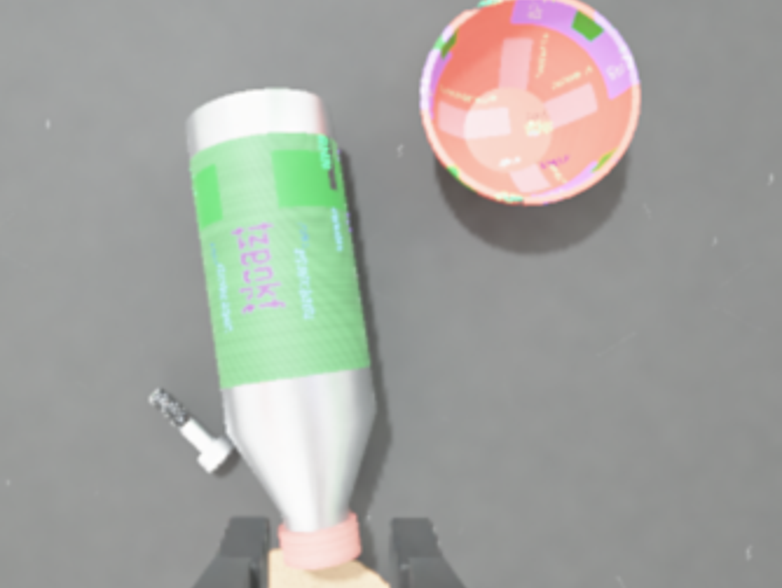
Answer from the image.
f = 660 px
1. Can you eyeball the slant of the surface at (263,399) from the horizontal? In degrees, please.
20°
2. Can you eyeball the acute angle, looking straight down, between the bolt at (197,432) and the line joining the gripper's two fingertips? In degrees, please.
43°
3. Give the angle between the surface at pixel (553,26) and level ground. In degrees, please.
69°
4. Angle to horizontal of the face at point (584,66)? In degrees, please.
62°
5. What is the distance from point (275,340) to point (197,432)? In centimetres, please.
7.2 centimeters
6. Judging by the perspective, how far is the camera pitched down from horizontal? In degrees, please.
84°
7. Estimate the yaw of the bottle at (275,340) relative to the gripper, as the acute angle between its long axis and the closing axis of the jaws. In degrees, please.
81°
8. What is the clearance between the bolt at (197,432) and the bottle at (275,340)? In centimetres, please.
1.1 centimeters
